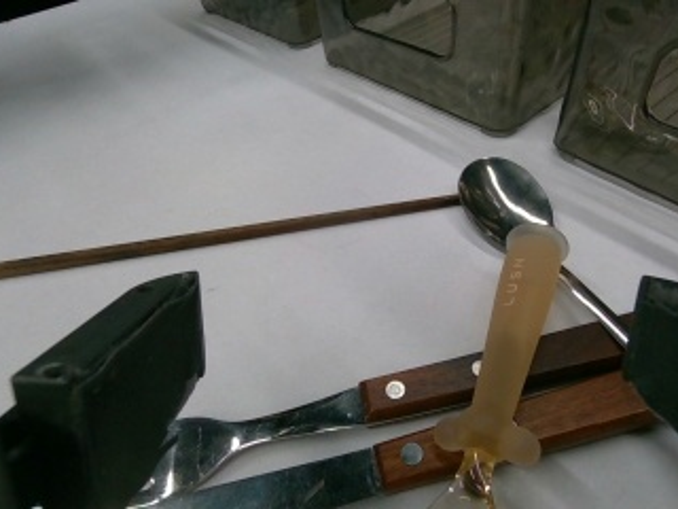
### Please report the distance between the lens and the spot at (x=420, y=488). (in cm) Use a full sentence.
From the lens, the spot at (x=420, y=488) is about 12.0 cm away.

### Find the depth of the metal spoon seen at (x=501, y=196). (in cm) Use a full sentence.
The metal spoon seen at (x=501, y=196) has a depth from the camera of 17.5 cm.

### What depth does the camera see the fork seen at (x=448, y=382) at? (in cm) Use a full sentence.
From where the picture was taken, the fork seen at (x=448, y=382) is about 13.4 cm away.

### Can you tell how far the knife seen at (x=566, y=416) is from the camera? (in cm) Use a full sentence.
The image puts the knife seen at (x=566, y=416) at a depth of 12.1 cm.

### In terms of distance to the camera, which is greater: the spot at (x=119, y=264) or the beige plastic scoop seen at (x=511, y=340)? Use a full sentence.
In this photo, of the spot at (x=119, y=264) and the beige plastic scoop seen at (x=511, y=340), the more distant one is the spot at (x=119, y=264).

